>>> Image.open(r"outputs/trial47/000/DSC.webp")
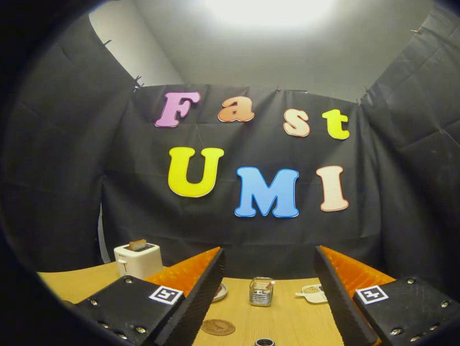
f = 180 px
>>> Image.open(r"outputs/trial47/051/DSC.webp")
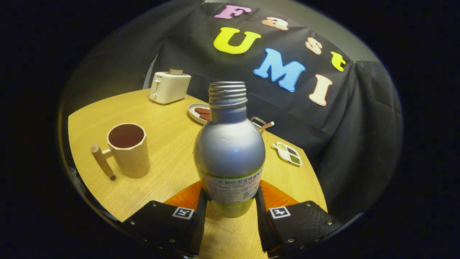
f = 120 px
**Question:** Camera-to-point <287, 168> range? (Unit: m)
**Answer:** 0.383m

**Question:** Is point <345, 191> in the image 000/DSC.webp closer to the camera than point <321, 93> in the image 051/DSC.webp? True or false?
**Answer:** false

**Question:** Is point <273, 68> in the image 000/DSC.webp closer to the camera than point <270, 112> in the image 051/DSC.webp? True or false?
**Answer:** false

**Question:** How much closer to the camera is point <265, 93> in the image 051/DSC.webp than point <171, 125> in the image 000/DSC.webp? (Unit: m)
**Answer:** 0.416m

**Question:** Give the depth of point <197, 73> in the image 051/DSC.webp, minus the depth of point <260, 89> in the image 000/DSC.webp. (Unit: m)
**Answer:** -0.355m

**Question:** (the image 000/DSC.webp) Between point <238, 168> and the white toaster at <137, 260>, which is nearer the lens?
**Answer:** the white toaster at <137, 260>

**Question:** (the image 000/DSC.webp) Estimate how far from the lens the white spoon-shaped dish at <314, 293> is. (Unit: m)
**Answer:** 0.451m

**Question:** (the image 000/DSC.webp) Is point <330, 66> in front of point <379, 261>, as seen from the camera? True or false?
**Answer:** false

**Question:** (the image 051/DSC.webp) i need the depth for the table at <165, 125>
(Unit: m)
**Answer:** 0.350m

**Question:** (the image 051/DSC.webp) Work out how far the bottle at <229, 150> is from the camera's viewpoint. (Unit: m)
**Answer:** 0.072m

